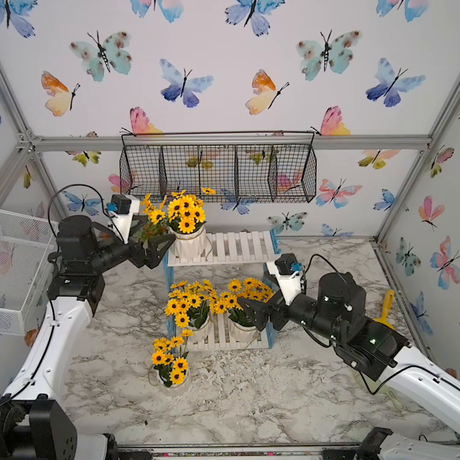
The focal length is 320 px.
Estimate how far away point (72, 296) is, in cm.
54.3
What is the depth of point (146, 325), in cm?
100.2
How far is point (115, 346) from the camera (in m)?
0.955
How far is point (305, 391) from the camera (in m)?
0.873
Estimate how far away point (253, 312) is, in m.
0.642
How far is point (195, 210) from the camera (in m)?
0.692
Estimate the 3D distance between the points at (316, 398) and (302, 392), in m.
0.038
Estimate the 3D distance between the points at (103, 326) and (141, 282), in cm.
19.5
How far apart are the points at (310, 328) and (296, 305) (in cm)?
5.1
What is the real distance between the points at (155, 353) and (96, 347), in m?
0.284
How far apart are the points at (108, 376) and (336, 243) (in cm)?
91.3
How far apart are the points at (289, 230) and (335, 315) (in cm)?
76.8
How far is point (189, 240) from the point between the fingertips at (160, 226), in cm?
7.3
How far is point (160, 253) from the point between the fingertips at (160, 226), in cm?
7.5
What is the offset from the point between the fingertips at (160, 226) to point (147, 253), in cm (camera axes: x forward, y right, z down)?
-7.5, -1.4, 6.4
